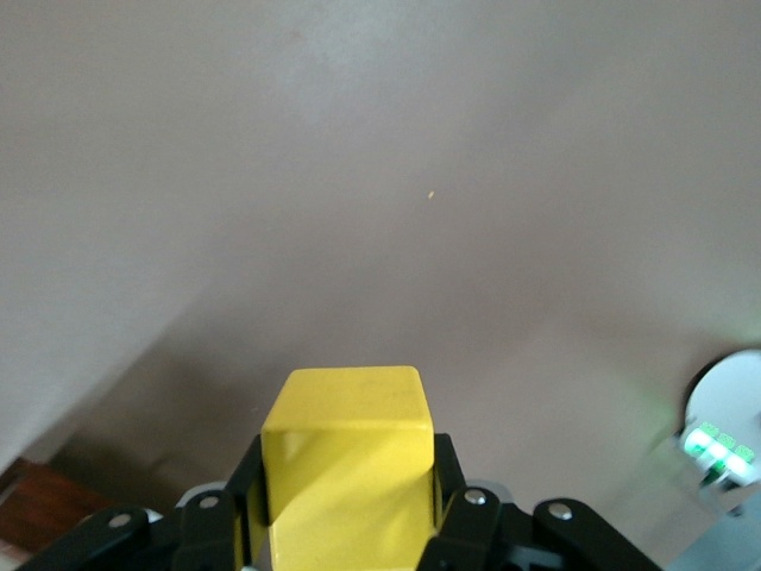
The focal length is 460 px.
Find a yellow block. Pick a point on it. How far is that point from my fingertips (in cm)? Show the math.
Where the fingertips would meet: pixel (353, 454), depth ≈ 16.4 cm
Yellow block: pixel (347, 433), depth ≈ 12.6 cm
Ahead = object depth - fingertip depth = 12.6 - 16.4 = -3.8 cm
Right of the fingertips ≈ 0.1 cm
Down from the fingertips ≈ -2.0 cm
Total distance = √(ahead² + right² + down²) = √((-3.8)² + 0.1² + (-2.0)²) = 4.3 cm
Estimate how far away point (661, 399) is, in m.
0.624
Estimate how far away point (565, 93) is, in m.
0.479
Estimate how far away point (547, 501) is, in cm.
10.9
